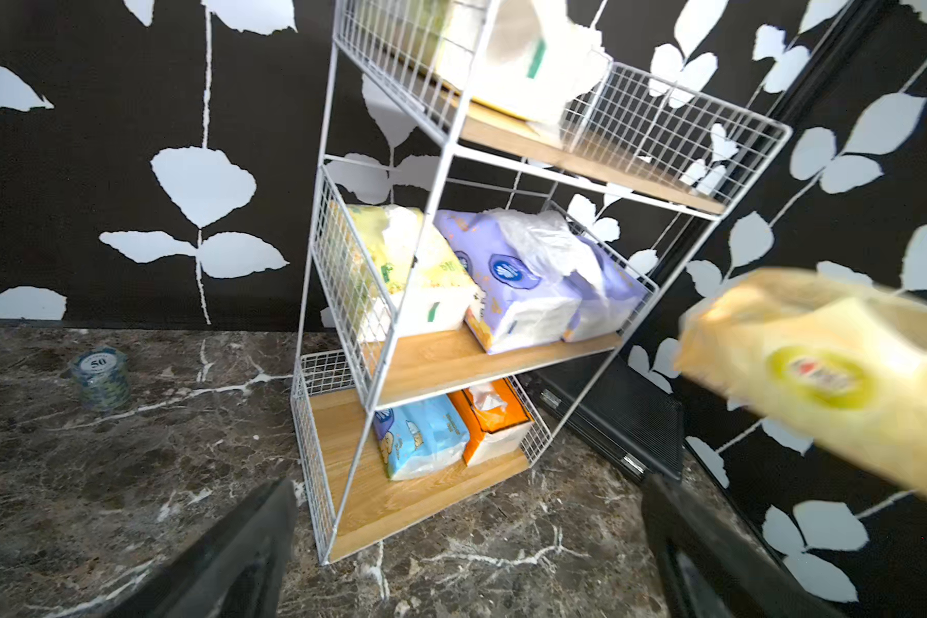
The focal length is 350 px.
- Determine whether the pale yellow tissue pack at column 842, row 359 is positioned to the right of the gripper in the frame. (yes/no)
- yes
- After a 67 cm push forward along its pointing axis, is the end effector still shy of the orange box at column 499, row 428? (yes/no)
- no
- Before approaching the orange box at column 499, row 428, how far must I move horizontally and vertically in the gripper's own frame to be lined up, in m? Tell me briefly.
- The gripper should go 0.033 m right and 0.263 m down.
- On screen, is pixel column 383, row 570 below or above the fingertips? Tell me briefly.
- In the picture, pixel column 383, row 570 is below the fingertips.
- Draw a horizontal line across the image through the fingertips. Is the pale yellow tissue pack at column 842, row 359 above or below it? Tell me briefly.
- In the image, the pale yellow tissue pack at column 842, row 359 is above the fingertips.
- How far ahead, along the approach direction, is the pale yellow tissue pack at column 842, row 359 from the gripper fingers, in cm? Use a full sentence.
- The pale yellow tissue pack at column 842, row 359 lies ahead of the gripper tips, along the gripper axis, by 6.2 cm.
